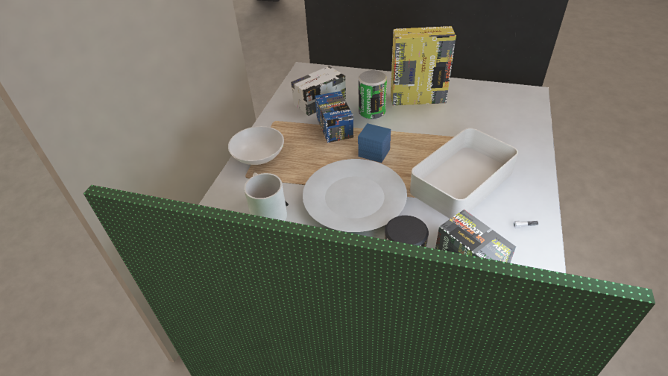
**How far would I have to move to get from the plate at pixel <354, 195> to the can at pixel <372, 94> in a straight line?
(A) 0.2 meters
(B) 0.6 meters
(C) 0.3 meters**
(C) 0.3 meters

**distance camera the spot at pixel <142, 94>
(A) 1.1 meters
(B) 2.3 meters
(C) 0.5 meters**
(A) 1.1 meters

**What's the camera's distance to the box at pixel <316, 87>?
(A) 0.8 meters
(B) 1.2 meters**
(B) 1.2 meters

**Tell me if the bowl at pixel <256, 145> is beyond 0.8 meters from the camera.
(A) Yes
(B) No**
(A) Yes

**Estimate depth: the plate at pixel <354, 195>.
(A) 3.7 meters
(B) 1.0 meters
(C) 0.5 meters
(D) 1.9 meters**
(B) 1.0 meters

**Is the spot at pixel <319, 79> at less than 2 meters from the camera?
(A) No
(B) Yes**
(B) Yes

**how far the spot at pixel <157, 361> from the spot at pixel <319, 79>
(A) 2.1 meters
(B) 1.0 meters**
(B) 1.0 meters

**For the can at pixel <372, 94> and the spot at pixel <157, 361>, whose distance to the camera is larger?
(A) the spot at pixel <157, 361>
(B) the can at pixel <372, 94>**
(A) the spot at pixel <157, 361>

